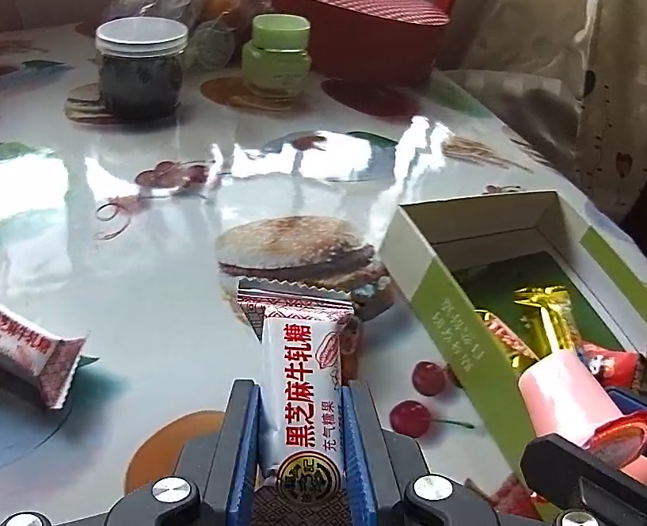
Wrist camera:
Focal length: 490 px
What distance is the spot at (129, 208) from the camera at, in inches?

Around 10.2 inches.

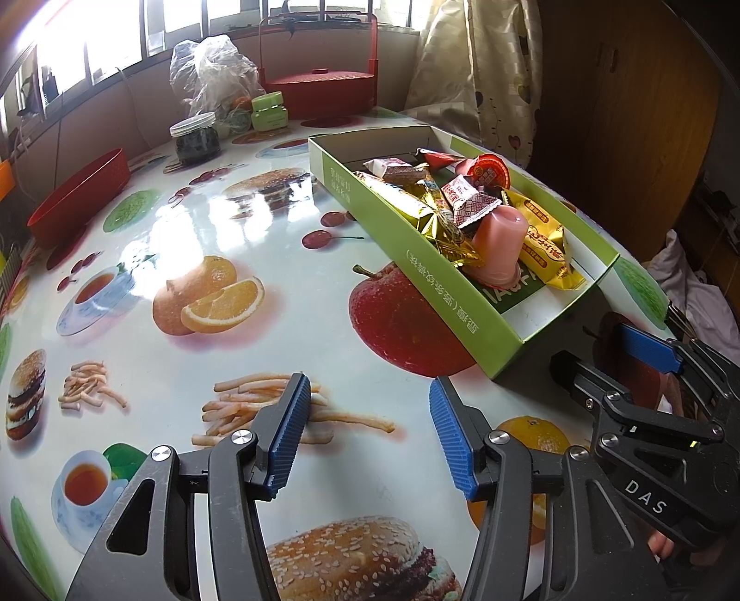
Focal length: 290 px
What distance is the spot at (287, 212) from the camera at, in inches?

Around 8.3 inches.

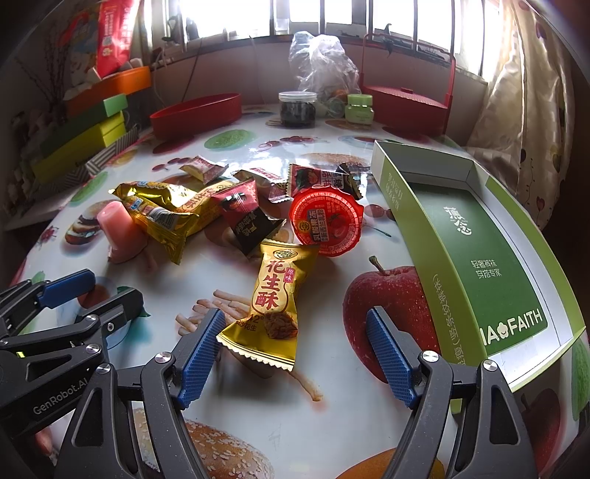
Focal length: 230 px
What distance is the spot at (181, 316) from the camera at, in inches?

Around 4.9 inches.

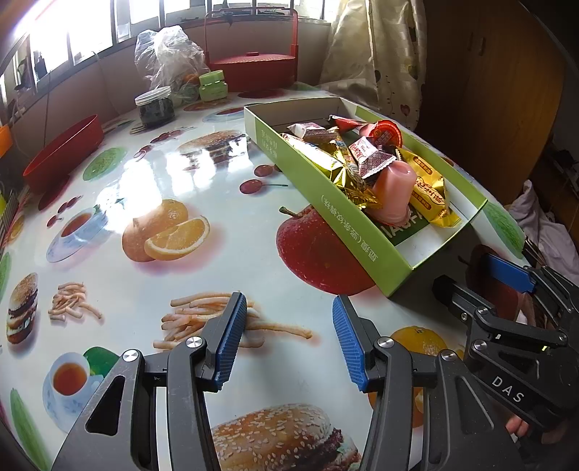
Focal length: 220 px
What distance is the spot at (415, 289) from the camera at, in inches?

Around 5.3 inches.

